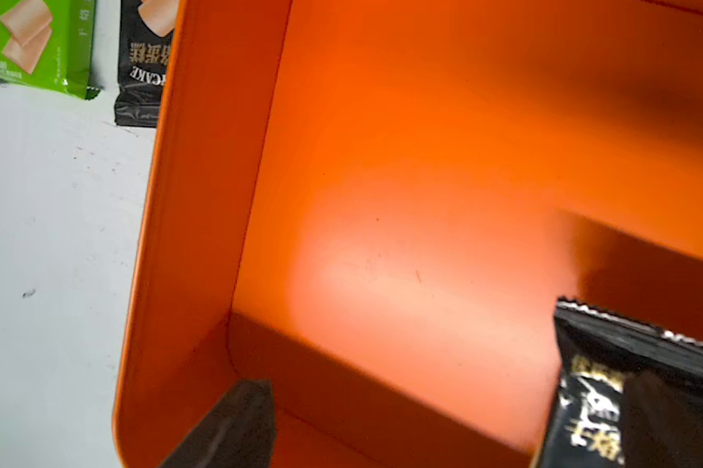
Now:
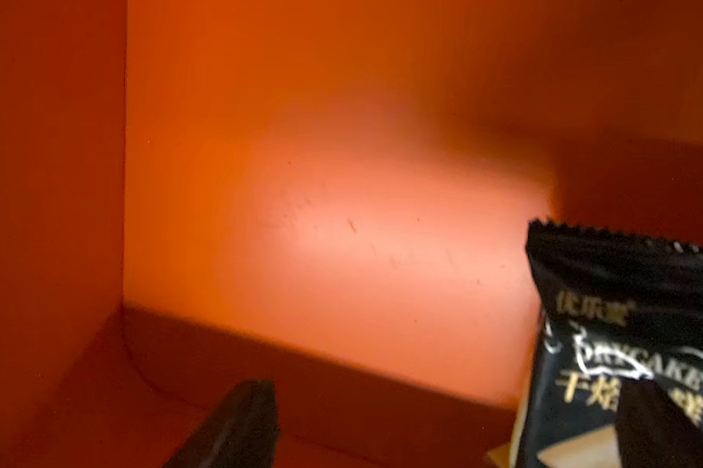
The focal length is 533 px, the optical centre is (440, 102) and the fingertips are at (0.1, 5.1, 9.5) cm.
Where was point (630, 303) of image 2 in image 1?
[630, 373]
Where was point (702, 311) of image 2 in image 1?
[687, 389]
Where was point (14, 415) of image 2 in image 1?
[155, 378]
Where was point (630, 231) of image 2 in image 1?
[636, 317]
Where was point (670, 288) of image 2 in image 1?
[663, 366]
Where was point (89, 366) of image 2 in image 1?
[202, 353]
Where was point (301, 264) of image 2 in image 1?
[374, 301]
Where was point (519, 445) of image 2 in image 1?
out of view
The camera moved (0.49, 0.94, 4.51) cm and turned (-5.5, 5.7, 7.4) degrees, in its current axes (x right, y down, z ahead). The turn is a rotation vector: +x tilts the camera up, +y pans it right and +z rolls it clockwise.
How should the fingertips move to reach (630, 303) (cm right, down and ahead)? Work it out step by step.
In image 1: (630, 373)
Lens distortion: small
Without the rotation = (630, 373) rotated by (5.5, -5.7, -7.4) degrees = (593, 283)
Disparity in x = 593 - 630 = -37 px
Pixels from centre = 593 - 440 = 153 px
Depth = (focal length · move right - pixels from centre · move ahead) / disparity = (533 · 0.49 - 153 · 4.51) / (-37) = (261.17 - 690.03) / (-37) = -428.86 / (-37) = 11.6 cm
Right of the camera ≈ 4.1 cm
Down from the camera ≈ 4.1 cm
From the fingertips = (right, down, depth) - fingertips = (4.1, 4.1, 11.6) - (0.1, 5.1, 9.5) = (4.0, -1.0, 2.1) cm
Would closing now pinch that exact spot? no
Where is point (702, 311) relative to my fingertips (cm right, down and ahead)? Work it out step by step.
In image 1: (687, 389)
Lens distortion: small
Without the rotation = (687, 389) rotated by (5.5, -5.7, -7.4) degrees = (645, 289)
Disparity in x = 645 - 702 = -57 px
Pixels from centre = 645 - 440 = 205 px
Depth = (focal length · move right - pixels from centre · move ahead) / disparity = (533 · 0.49 - 205 · 4.51) / (-57) = (261.17 - 924.55) / (-57) = -663.38 / (-57) = 11.6 cm
Right of the camera ≈ 5.7 cm
Down from the camera ≈ 4.2 cm
From the fingertips = (right, down, depth) - fingertips = (5.7, 4.2, 11.6) - (0.1, 5.1, 9.5) = (5.6, -0.9, 2.1) cm
Would closing now pinch that exact spot? no
